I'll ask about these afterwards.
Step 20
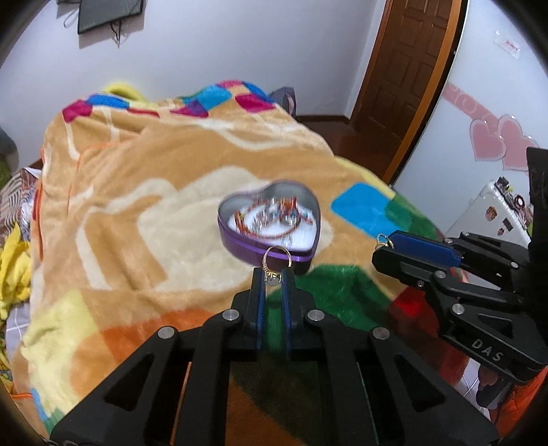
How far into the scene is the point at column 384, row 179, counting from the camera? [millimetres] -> approximately 1162 millimetres
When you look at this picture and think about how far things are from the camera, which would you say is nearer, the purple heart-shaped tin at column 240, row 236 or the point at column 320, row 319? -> the point at column 320, row 319
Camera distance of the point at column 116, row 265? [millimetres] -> approximately 156 millimetres
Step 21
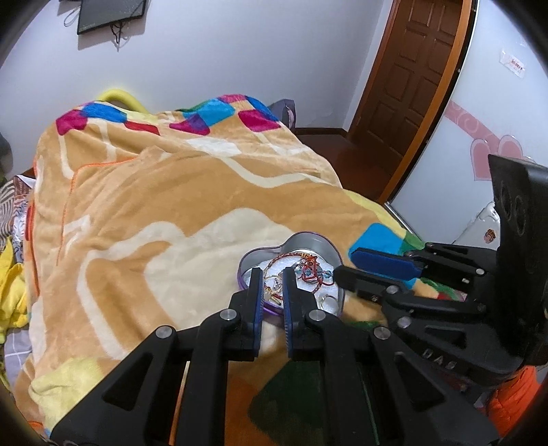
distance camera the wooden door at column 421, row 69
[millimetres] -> approximately 1039 millimetres
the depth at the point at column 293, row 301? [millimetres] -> approximately 93 millimetres
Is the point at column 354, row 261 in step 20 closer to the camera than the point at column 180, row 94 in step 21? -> yes
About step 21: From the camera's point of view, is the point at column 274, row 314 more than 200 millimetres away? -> no
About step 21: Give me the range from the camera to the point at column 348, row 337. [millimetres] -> approximately 65 millimetres
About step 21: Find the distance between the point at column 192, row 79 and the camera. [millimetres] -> approximately 1012 millimetres
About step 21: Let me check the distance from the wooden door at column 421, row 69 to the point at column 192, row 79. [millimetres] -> approximately 1729 millimetres
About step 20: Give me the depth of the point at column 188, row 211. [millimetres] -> approximately 220 millimetres
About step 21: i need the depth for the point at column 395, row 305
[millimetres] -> approximately 97 millimetres
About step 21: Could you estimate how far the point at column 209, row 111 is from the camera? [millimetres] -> approximately 576 millimetres
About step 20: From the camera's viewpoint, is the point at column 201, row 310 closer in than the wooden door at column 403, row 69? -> yes
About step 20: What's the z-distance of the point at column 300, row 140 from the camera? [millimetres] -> approximately 524 millimetres
